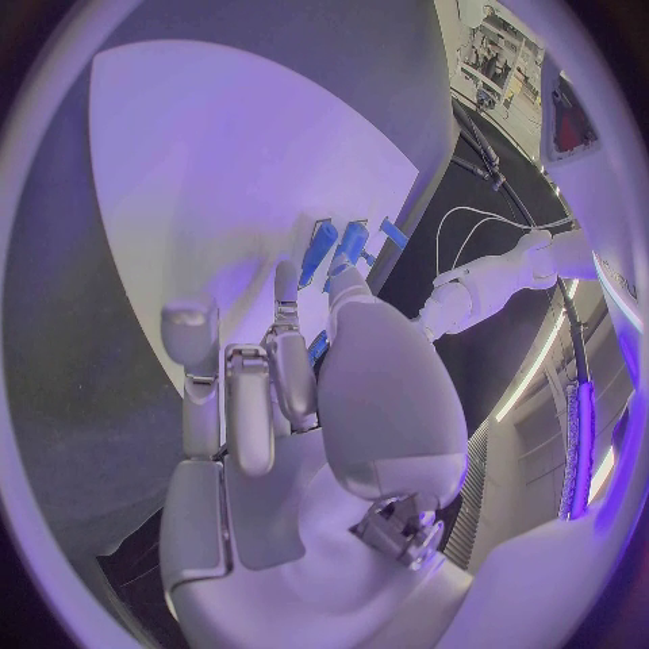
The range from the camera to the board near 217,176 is 0.062 m.
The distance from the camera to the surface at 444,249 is 0.599 m.
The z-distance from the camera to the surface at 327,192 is 0.125 m.
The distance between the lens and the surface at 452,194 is 0.503 m.
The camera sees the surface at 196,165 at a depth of 0.052 m.
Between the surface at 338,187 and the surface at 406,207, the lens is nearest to the surface at 338,187.
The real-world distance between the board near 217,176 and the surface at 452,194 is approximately 0.778 m.
